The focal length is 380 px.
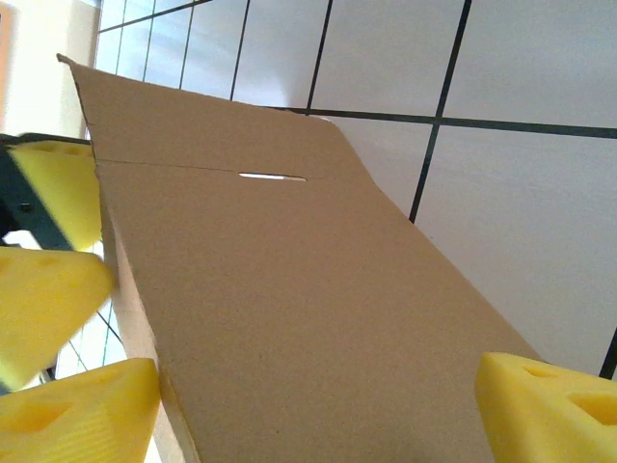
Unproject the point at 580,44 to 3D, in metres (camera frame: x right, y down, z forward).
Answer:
(0.114, -0.080, 0.158)

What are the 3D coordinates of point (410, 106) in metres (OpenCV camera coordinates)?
(0.057, -0.072, 0.213)

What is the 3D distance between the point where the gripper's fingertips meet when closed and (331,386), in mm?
11

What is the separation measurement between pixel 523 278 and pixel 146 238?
15.7 cm

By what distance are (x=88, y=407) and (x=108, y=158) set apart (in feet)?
0.30

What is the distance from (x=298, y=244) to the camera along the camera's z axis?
144 mm

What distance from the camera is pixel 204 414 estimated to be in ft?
0.27

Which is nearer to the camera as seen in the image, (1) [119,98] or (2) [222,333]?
(2) [222,333]

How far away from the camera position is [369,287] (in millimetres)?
144

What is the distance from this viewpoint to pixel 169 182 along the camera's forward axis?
13.7 cm

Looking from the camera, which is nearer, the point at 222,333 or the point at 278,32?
the point at 222,333

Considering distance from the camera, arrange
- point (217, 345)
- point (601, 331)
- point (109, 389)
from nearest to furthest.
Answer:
point (109, 389), point (217, 345), point (601, 331)

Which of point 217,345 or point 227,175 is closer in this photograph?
point 217,345

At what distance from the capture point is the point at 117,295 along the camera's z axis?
0.434 ft

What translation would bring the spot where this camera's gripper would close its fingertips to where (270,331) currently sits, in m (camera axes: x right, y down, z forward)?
(-0.013, -0.008, 0.014)

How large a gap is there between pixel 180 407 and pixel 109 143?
0.10m

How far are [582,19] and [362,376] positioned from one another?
17.1 centimetres

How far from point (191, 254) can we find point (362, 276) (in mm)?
66

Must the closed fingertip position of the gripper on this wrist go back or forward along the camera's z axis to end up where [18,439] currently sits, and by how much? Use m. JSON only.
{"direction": "back", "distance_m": 0.034}

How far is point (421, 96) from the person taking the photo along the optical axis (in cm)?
20.8

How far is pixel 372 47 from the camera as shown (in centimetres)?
23.1

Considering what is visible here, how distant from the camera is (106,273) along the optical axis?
12.5 centimetres

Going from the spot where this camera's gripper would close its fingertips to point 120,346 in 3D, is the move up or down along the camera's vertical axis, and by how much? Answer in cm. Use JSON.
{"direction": "down", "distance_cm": 10.9}

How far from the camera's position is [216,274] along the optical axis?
11.4 centimetres

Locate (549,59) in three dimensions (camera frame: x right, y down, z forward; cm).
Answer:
(10.6, -7.7, 16.6)

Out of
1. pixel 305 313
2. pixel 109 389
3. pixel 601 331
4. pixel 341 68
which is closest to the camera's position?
pixel 109 389

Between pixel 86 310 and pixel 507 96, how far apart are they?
19.5cm
